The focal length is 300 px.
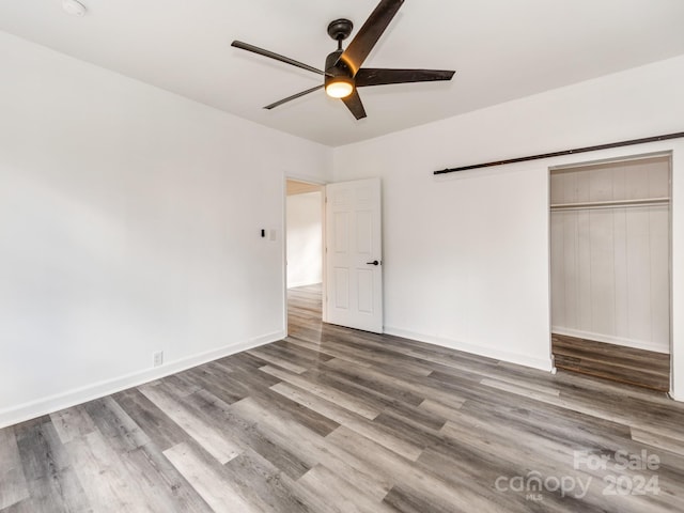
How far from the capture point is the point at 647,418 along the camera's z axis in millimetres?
2252

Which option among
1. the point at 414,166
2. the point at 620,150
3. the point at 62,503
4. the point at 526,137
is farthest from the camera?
the point at 414,166

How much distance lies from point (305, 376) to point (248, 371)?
0.62 metres

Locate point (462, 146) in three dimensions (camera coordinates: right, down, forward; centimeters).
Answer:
(144, -132, 364)

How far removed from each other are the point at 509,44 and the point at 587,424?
2880mm

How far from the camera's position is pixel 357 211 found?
446 centimetres

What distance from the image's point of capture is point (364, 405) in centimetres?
247

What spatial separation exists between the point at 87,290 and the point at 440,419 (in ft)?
9.98

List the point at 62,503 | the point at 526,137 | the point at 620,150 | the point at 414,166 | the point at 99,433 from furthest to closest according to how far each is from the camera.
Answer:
1. the point at 414,166
2. the point at 526,137
3. the point at 620,150
4. the point at 99,433
5. the point at 62,503

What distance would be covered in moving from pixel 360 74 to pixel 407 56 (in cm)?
89

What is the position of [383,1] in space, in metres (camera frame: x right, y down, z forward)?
(0.18, -1.14, 1.35)

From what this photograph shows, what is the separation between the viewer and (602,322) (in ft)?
12.9

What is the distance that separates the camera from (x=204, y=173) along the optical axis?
3.30 meters

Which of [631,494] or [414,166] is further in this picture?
[414,166]

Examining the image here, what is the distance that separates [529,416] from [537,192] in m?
2.13

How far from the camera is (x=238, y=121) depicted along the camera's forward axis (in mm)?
3602

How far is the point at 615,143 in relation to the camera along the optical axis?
2.70 metres

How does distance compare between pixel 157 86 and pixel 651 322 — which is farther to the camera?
pixel 651 322

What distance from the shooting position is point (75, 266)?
2480 mm

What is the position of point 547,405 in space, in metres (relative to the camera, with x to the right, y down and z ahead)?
(1.67, 1.21, 2.45)

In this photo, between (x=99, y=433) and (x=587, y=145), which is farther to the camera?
(x=587, y=145)

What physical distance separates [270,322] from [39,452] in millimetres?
2334

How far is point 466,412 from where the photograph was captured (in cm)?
238
